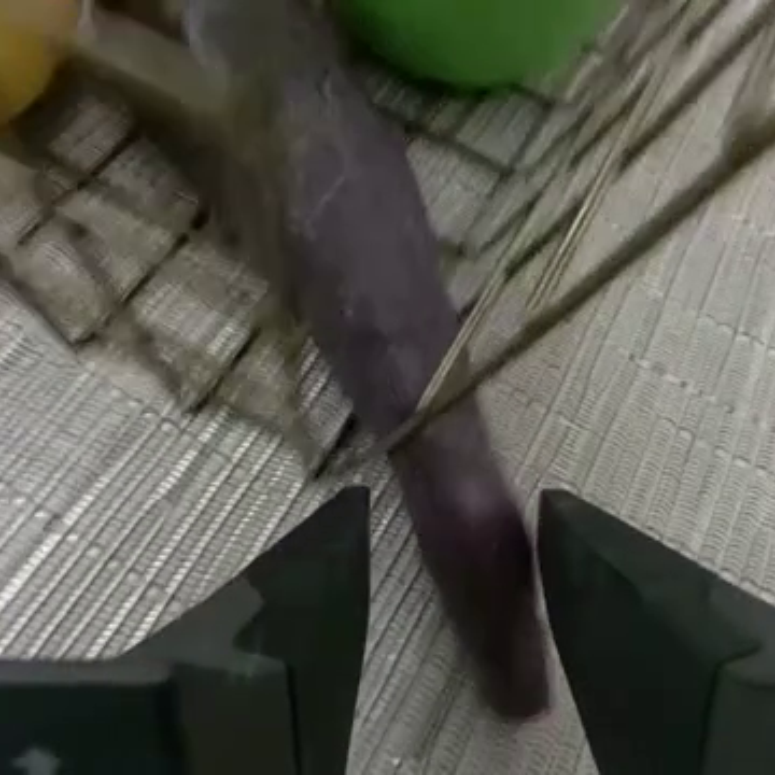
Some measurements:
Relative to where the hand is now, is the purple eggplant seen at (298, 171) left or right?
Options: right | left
left

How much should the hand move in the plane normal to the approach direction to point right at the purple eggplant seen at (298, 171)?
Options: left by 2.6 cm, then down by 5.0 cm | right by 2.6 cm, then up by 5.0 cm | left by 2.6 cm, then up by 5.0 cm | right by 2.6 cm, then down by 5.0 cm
left by 2.6 cm, then up by 5.0 cm

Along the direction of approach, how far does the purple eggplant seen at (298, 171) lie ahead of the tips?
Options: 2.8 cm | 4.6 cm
2.8 cm

